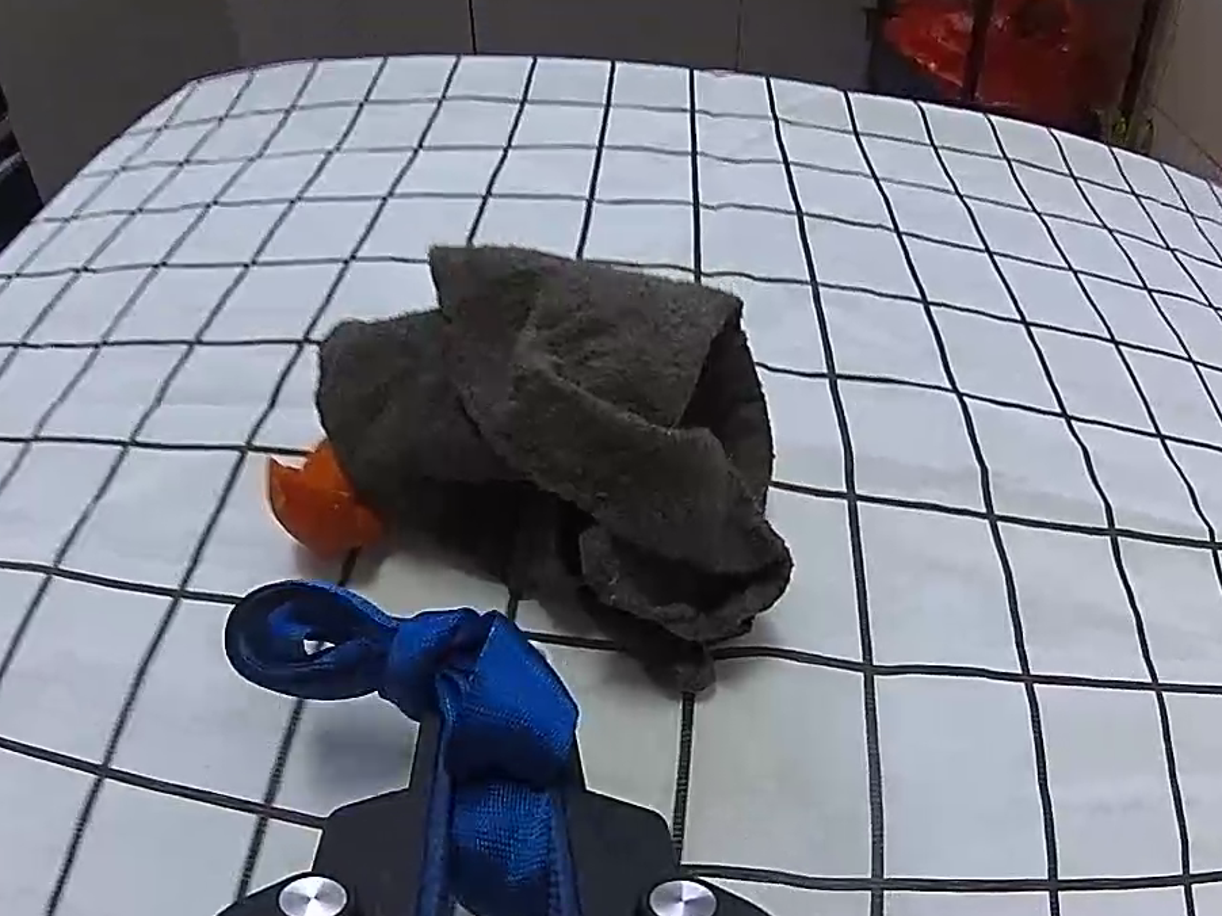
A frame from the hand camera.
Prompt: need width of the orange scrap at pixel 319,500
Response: Just about 2.7 cm.

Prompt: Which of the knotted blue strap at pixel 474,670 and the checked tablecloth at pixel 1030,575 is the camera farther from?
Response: The checked tablecloth, it's more distant.

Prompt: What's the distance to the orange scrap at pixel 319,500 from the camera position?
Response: It's 17.5 cm away.

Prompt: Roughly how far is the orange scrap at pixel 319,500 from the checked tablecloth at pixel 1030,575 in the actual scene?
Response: Looks like 16.7 cm.

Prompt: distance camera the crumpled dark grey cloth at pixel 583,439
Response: It's 13.6 cm away.

